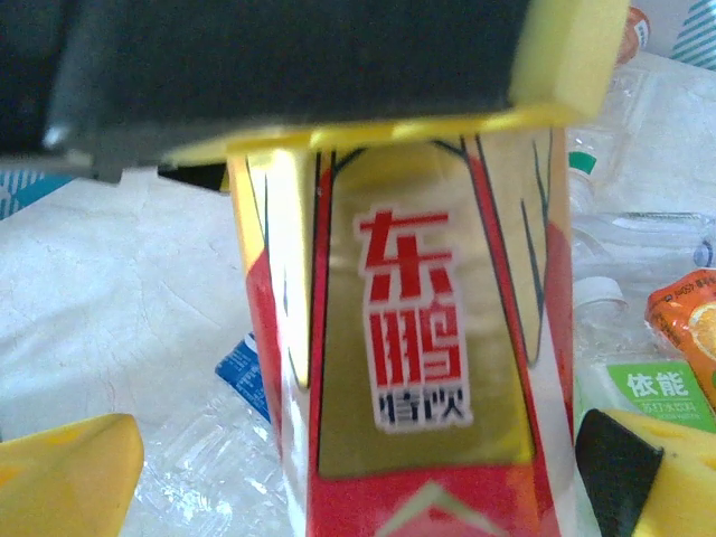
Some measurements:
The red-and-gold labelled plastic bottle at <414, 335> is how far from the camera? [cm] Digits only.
6.9
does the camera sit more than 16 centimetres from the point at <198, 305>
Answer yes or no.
Yes
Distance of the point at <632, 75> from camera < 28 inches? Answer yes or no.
Yes
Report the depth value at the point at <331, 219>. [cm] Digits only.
6.6
